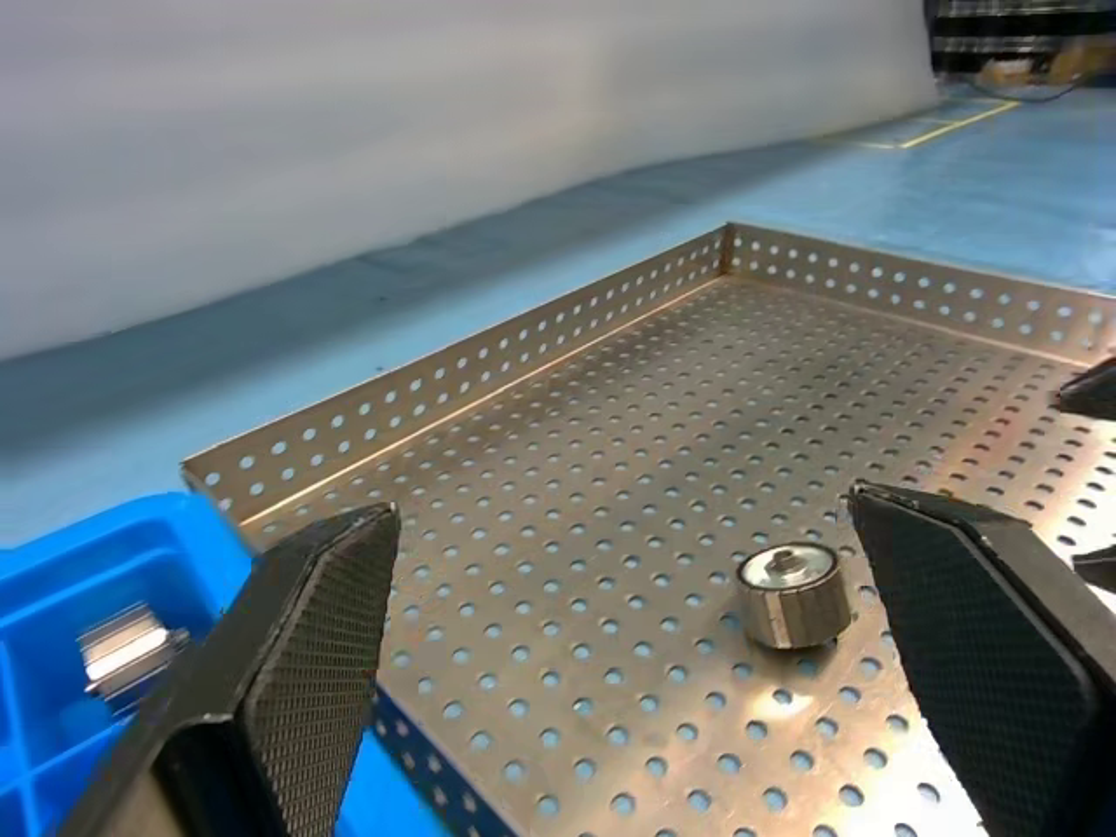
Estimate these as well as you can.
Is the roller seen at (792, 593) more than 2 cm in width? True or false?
True
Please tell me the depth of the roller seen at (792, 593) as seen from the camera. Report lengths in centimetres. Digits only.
22.4
